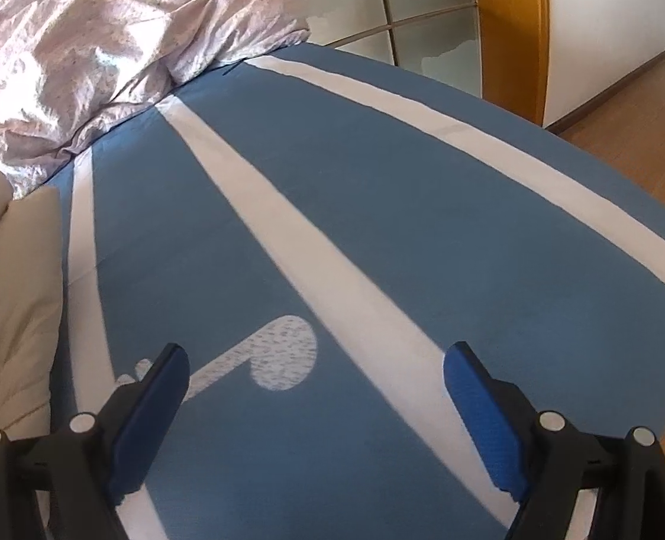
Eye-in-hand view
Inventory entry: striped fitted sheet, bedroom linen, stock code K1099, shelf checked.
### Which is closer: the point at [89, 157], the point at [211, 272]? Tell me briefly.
Looks like the point at [211, 272].

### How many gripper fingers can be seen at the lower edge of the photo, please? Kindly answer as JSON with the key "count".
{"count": 2}

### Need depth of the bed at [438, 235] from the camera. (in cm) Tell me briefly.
Looks like 16.8 cm.

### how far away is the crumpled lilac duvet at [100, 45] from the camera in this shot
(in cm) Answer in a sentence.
I'd say 31.3 cm.

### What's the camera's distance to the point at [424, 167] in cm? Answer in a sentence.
I'd say 20.1 cm.

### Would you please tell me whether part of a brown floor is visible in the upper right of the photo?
Yes, part of a brown floor is visible there.

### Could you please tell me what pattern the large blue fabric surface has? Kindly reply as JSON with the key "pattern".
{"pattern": "stripes"}

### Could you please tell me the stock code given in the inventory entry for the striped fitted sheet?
The stock code given is K1099.

